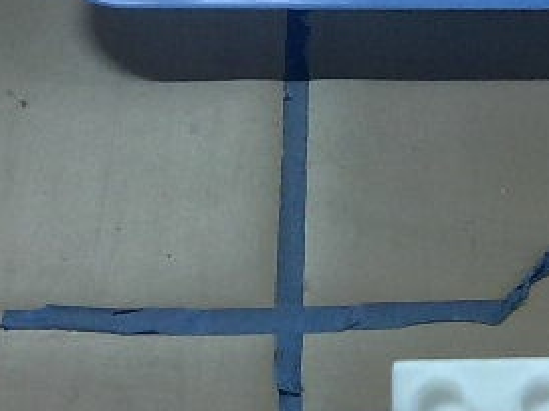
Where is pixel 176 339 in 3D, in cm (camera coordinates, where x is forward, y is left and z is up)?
(35.0, 3.4, -4.8)

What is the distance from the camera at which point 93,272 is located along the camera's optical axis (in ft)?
1.195

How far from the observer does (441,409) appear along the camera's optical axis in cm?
15.0

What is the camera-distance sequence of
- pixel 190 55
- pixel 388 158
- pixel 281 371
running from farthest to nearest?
1. pixel 190 55
2. pixel 388 158
3. pixel 281 371

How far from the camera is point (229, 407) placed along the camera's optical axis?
13.27 inches

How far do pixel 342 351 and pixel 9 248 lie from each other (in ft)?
0.430

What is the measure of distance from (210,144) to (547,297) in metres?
0.146

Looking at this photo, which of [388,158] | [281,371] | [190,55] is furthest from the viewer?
[190,55]

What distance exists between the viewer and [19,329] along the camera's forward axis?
0.358 m

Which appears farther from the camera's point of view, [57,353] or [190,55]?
[190,55]

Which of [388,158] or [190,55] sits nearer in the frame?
[388,158]

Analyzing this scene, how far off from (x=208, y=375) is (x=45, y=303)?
67mm

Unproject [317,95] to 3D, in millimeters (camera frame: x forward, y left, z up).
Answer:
(389, -18, 45)

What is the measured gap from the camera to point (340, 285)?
352 mm

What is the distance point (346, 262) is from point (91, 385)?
0.323ft

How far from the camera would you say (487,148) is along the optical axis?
0.370 metres

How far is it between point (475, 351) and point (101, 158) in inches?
6.46

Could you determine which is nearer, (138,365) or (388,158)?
(138,365)

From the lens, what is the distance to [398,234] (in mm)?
358

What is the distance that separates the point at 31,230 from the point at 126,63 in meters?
0.080

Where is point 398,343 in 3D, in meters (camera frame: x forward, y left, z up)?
(0.340, -0.045, -0.050)

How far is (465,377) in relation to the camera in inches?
5.93

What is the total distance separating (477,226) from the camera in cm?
35.6
